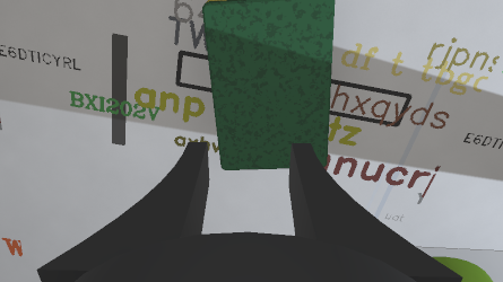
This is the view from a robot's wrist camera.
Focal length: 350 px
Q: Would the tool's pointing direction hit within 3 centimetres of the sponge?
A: yes
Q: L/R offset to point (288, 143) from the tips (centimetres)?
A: That's 2.1 centimetres right.
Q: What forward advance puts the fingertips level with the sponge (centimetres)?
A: The sponge: 5.9 centimetres.
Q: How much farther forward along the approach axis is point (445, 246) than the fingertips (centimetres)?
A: Close to 9.5 centimetres.
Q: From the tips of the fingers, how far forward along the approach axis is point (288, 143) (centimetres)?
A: Close to 5.9 centimetres.
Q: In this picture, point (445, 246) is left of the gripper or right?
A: Should be right.
